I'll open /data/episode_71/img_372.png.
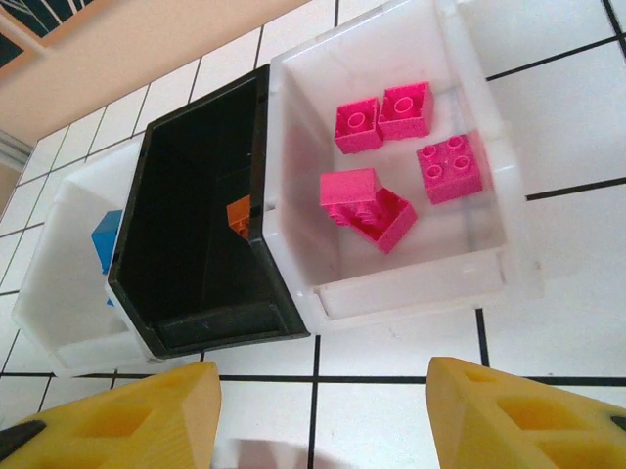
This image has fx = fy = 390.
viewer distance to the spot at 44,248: 12.9 in
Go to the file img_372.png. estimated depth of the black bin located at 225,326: 9.5 in
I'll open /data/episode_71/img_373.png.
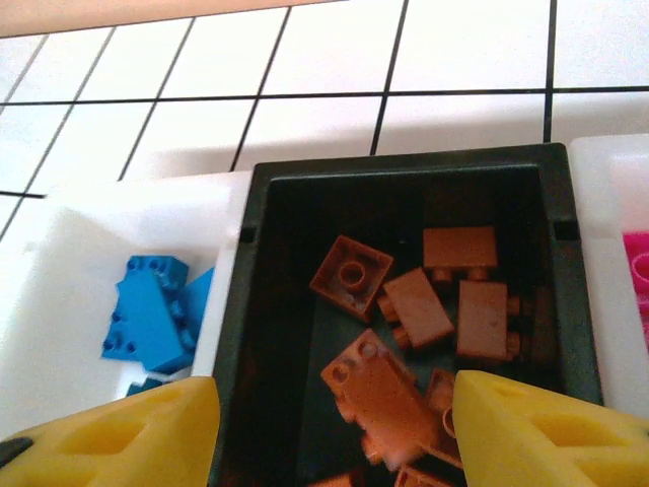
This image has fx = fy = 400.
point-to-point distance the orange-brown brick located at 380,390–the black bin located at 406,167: 3.6 in
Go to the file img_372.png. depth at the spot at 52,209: 13.7 in
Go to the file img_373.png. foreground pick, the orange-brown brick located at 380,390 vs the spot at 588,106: the orange-brown brick located at 380,390
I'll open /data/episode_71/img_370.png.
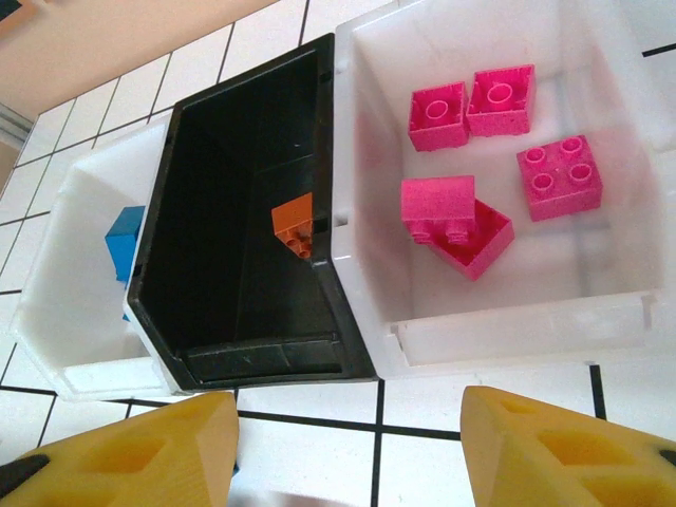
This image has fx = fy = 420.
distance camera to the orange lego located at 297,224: 9.6 in
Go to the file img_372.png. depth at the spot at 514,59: 10.4 in
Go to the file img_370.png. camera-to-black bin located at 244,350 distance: 8.4 in
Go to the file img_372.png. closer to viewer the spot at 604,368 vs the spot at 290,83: the spot at 604,368
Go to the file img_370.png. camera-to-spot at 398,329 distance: 7.0 in
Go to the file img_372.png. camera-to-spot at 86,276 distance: 14.0 in
